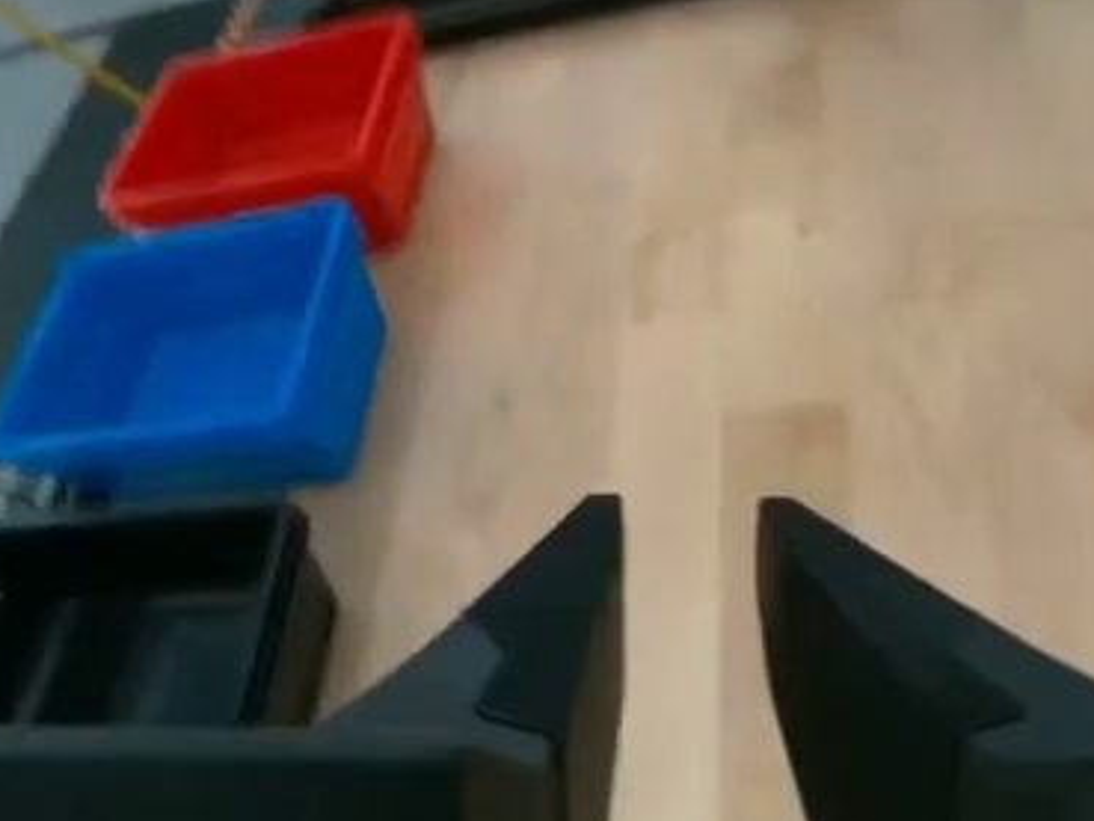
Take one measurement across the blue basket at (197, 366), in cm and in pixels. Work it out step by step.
Actual span ≈ 16.3 cm
Opposite edges: (10, 380), (384, 333)
Span in the image = √((384 − 10)² + (380 − 333)²) = 377 px
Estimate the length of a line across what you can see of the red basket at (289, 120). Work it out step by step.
Actual span ≈ 15.9 cm
Opposite edges: (143, 112), (430, 133)
Span in the image = √((430 − 143)² + (133 − 112)²) = 288 px
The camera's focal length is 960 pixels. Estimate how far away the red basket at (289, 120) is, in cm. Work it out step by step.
Depth = focal length × actual span / span in the image = 960 × 15.9 / 288 = 53.0 cm
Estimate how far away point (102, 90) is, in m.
2.576
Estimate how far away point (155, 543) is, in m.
0.376
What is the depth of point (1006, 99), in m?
0.436
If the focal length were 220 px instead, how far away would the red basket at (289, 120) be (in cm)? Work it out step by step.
Depth = focal length × actual span / span in the image = 220 × 15.9 / 288 = 12.1 cm
